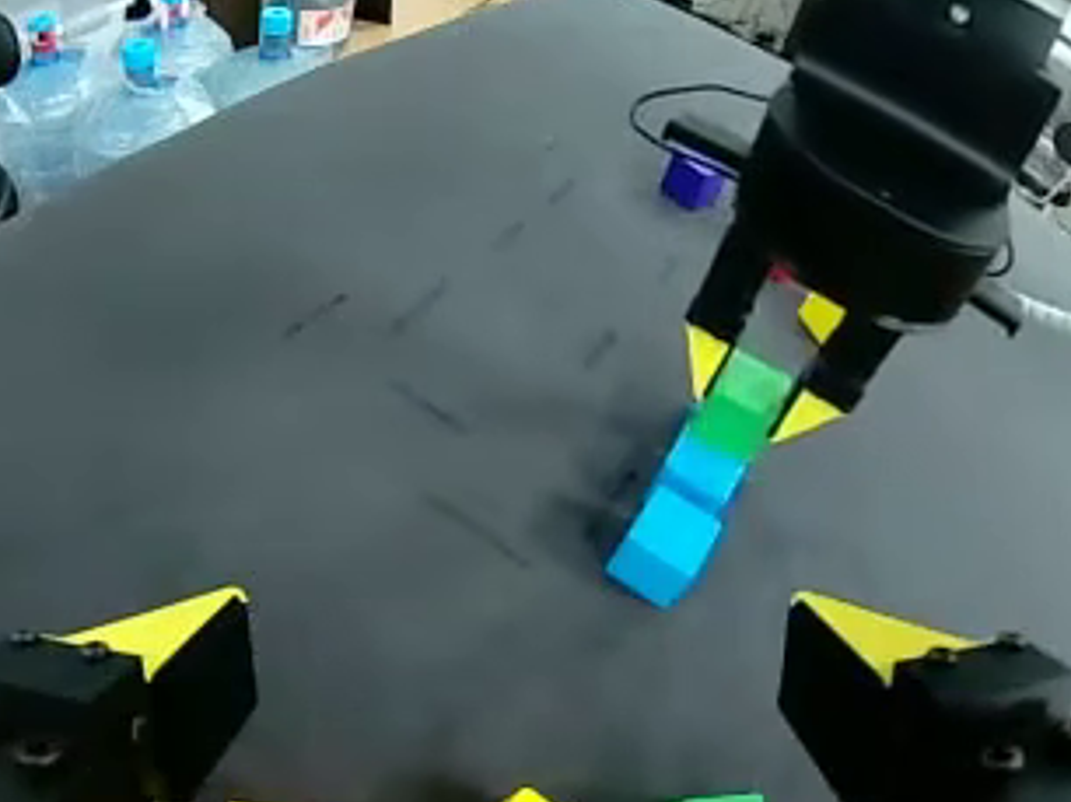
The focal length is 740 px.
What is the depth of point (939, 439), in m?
0.378
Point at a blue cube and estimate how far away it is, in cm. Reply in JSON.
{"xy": [666, 548], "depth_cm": 26.2}
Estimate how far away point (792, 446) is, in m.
0.351
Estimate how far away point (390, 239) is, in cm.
39.7
